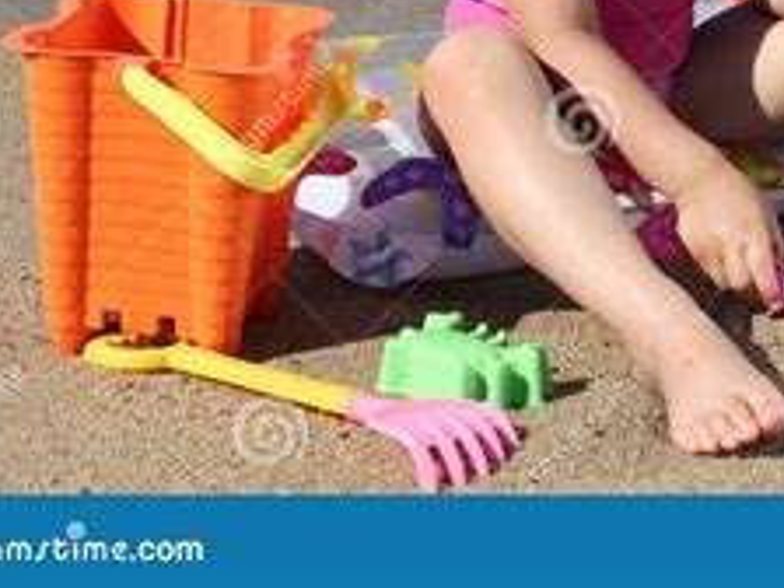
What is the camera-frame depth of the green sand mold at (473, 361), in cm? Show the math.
Opposite edges: (380, 348), (549, 369)
True size parallel to the image plane ≈ 20.3 cm
Size in the image = √((549 - 380)² + (369 - 348)²) = 170 px
Focal length ≈ 2370 px
Depth = focal length · true size / size in the image = 2370 · 20.3 / 170 = 283.0 cm
